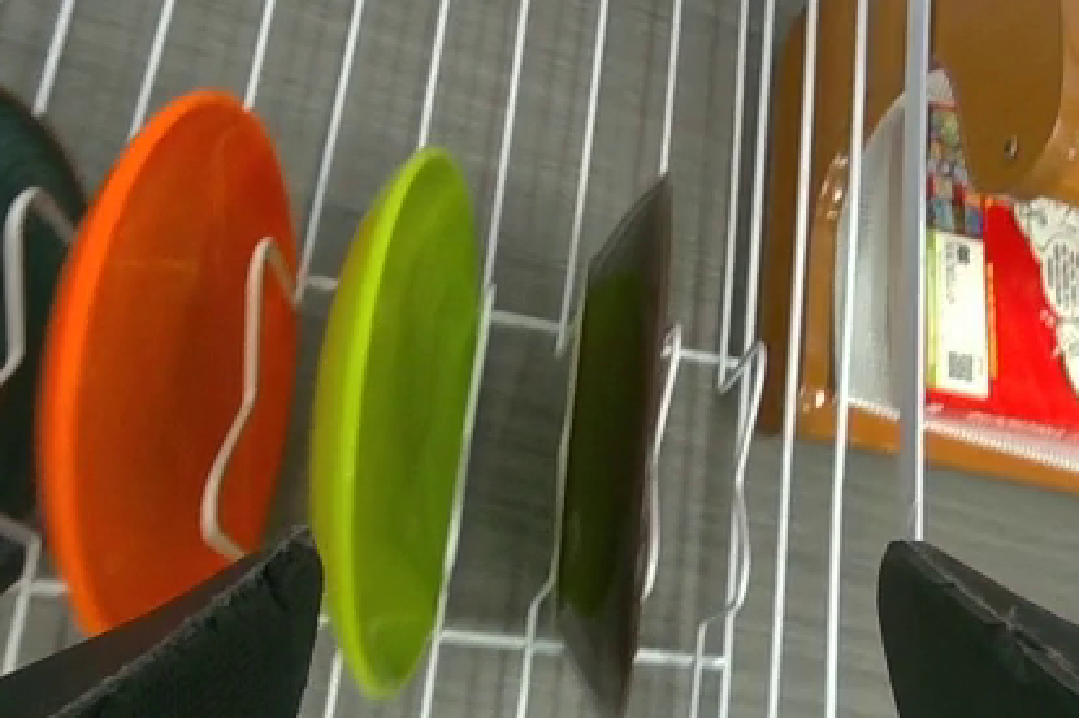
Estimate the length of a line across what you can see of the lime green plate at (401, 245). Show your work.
True span ≈ 12.9 cm
Edge pixels: (353, 675), (426, 149)
Span in the image = √((426 − 353)² + (675 − 149)²) = 531 px
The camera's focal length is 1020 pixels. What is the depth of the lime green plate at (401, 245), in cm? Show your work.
Depth = focal length × true span ÷ span in the image = 1020 × 12.9 ÷ 531 = 24.8 cm
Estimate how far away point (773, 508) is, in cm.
40.0
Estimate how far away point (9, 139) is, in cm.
26.6
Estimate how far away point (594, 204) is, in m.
0.401
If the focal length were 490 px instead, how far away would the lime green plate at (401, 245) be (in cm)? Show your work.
Depth = focal length × true span ÷ span in the image = 490 × 12.9 ÷ 531 = 11.9 cm
